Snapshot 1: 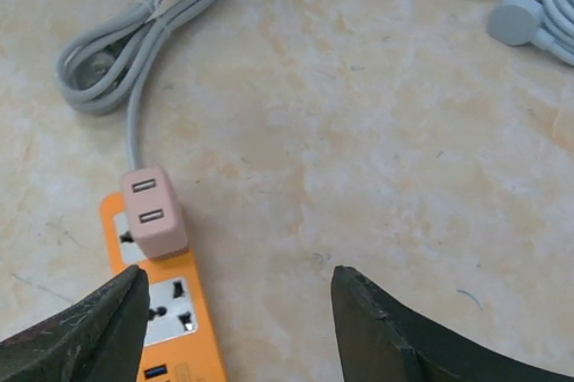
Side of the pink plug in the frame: left.
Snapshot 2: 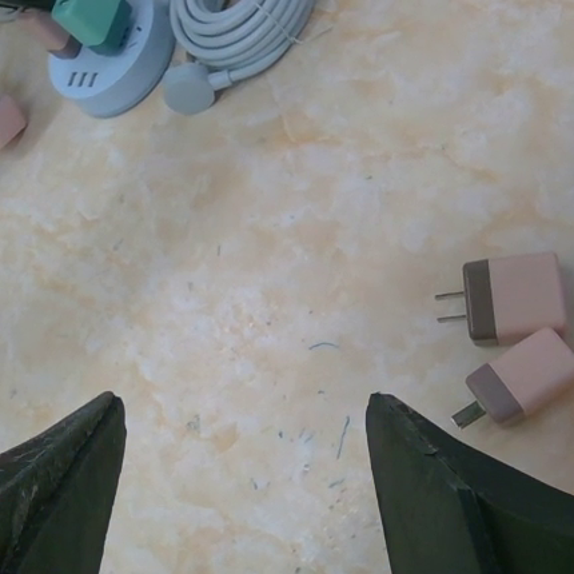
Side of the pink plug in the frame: right.
